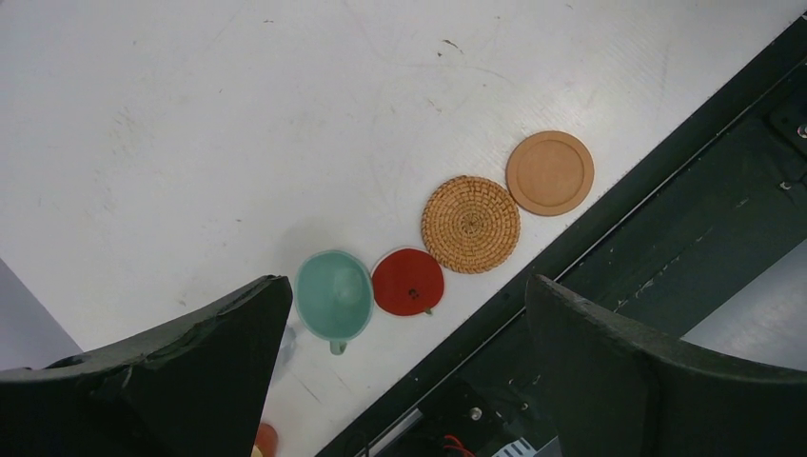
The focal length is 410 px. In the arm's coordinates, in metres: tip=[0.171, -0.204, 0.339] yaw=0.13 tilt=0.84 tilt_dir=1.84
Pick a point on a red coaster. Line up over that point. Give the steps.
Red coaster: at (407, 273)
Going straight down, the gripper lands at: (451, 238)
Error right in the image ≈ -0.051 m
Error up in the image ≈ -0.042 m
Image right, in the arm's axes = (cos(yaw), sin(yaw)) = (cos(0.13), sin(0.13)) = (0.992, 0.130)
Image up, in the arm's axes = (-sin(yaw), cos(yaw)) = (-0.130, 0.992)
Move = error right × image right + error up × image up = -0.051 × (0.992, 0.130) + (-0.042) × (-0.130, 0.992) = (-0.045, -0.048) m
Goal = tip + move = (0.171, -0.204) + (-0.045, -0.048) = (0.126, -0.252) m
Distance to move = √((-0.045)² + (-0.048)²) = 0.066 m
Lined up to begin with (within 0.02 m)? 0.066 ≥ 0.02, so no
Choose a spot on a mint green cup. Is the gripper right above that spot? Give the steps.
Mint green cup: at (331, 283)
Going straight down, the gripper lands at: (451, 238)
Error right in the image ≈ -0.138 m
Error up in the image ≈ -0.054 m
Image right, in the arm's axes = (cos(yaw), sin(yaw)) = (cos(0.13), sin(0.13)) = (0.992, 0.130)
Image up, in the arm's axes = (-sin(yaw), cos(yaw)) = (-0.130, 0.992)
Move = error right × image right + error up × image up = -0.138 × (0.992, 0.130) + (-0.054) × (-0.130, 0.992) = (-0.130, -0.072) m
Goal = tip + move = (0.171, -0.204) + (-0.130, -0.072) = (0.041, -0.276) m
Distance to move = √((-0.130)² + (-0.072)²) = 0.149 m
Lined up (within 0.02 m)? 0.149 ≥ 0.02, so no
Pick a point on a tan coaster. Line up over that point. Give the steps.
Tan coaster: at (472, 223)
Going straight down, the gripper lands at: (451, 238)
Error right in the image ≈ 0.022 m
Error up in the image ≈ 0.017 m
Image right, in the arm's axes = (cos(yaw), sin(yaw)) = (cos(0.13), sin(0.13)) = (0.992, 0.130)
Image up, in the arm's axes = (-sin(yaw), cos(yaw)) = (-0.130, 0.992)
Move = error right × image right + error up × image up = 0.022 × (0.992, 0.130) + 0.017 × (-0.130, 0.992) = (0.020, 0.020) m
Goal = tip + move = (0.171, -0.204) + (0.020, 0.020) = (0.191, -0.184) m
Distance to move = √(0.020² + 0.020²) = 0.028 m
Lined up to begin with (within 0.02 m)? 0.028 ≥ 0.02, so no
